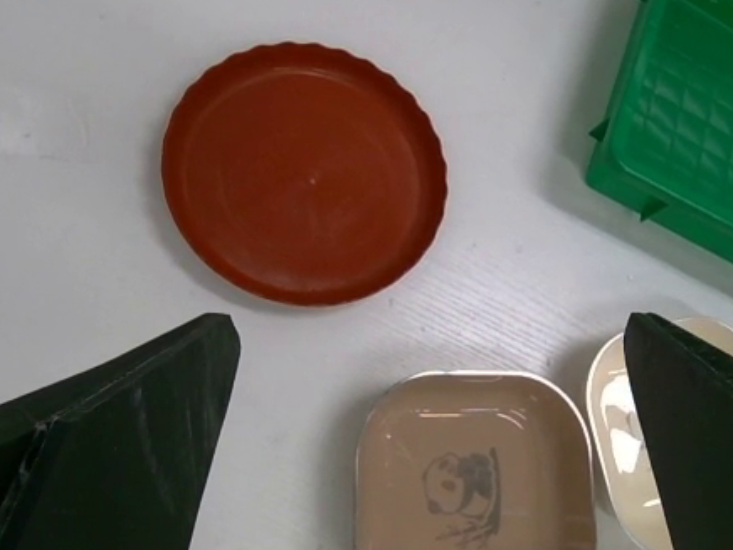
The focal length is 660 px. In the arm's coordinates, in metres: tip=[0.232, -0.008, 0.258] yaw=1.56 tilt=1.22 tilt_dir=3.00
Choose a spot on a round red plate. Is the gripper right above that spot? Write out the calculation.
Round red plate: pixel (305, 165)
Going straight down, the gripper lands at: (304, 413)
Offset right in the image ≈ -0.010 m
Offset up in the image ≈ 0.152 m
Image right, in the arm's axes = (cos(yaw), sin(yaw)) = (cos(1.56), sin(1.56)) = (0.011, 1.000)
Image up, in the arm's axes = (-sin(yaw), cos(yaw)) = (-1.000, 0.011)
Move = offset right * image right + offset up * image up = -0.010 * (0.011, 1.000) + 0.152 * (-1.000, 0.011) = (-0.152, -0.008) m
New position = tip + move = (0.232, -0.008) + (-0.152, -0.008) = (0.080, -0.016) m
Distance to move = sqrt((-0.152)^2 + (-0.008)^2) = 0.152 m
Lined up (within 0.02 m)? 0.152 >= 0.02, so no
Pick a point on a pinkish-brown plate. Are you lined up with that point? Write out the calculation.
Pinkish-brown plate: pixel (473, 460)
Going straight down, the gripper lands at: (304, 413)
Offset right in the image ≈ 0.102 m
Offset up in the image ≈ -0.026 m
Image right, in the arm's axes = (cos(yaw), sin(yaw)) = (cos(1.56), sin(1.56)) = (0.011, 1.000)
Image up, in the arm's axes = (-sin(yaw), cos(yaw)) = (-1.000, 0.011)
Move = offset right * image right + offset up * image up = 0.102 * (0.011, 1.000) + (-0.026) * (-1.000, 0.011) = (0.027, 0.102) m
New position = tip + move = (0.232, -0.008) + (0.027, 0.102) = (0.259, 0.094) m
Distance to move = sqrt(0.027^2 + 0.102^2) = 0.106 m
Lined up (within 0.02 m)? 0.106 >= 0.02, so no
